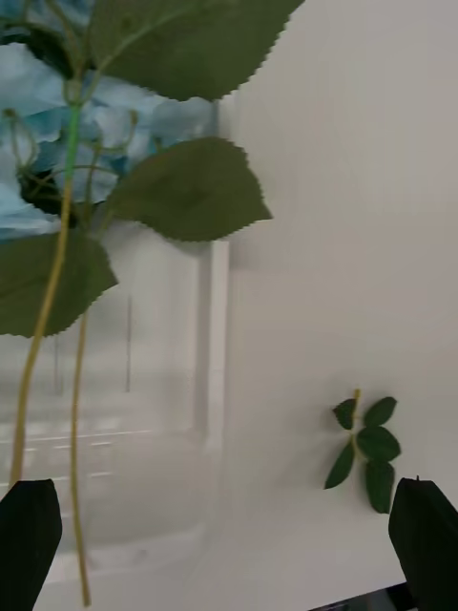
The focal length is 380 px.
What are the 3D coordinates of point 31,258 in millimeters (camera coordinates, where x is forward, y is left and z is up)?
(201, 106, 26)

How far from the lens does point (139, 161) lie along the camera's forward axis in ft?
0.730

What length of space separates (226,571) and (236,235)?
30.0cm

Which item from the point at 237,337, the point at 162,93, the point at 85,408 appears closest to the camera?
the point at 162,93

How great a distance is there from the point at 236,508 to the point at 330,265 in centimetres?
23.5

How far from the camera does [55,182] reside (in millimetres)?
206

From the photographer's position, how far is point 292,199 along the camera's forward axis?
331 millimetres

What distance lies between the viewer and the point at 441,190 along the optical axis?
379 mm

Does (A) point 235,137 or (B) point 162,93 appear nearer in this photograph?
(B) point 162,93

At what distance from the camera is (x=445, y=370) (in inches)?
15.55

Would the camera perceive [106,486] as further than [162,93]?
Yes

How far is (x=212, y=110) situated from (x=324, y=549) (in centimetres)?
41.2

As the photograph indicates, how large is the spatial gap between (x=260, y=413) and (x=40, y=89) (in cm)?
28.2

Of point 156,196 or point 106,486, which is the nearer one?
point 156,196

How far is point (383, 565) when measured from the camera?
387 millimetres

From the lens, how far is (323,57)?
332mm

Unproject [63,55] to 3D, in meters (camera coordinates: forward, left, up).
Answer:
(0.197, 0.087, 0.133)

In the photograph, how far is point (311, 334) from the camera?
34.4 cm

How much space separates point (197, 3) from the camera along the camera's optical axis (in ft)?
0.593

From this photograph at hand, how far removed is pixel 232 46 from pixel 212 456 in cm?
29.5

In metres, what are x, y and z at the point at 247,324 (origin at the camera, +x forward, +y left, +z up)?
(0.325, -0.018, -0.016)

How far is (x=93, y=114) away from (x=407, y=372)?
35.8 cm

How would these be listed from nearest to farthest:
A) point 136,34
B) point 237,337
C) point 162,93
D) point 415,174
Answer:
point 136,34 → point 162,93 → point 237,337 → point 415,174
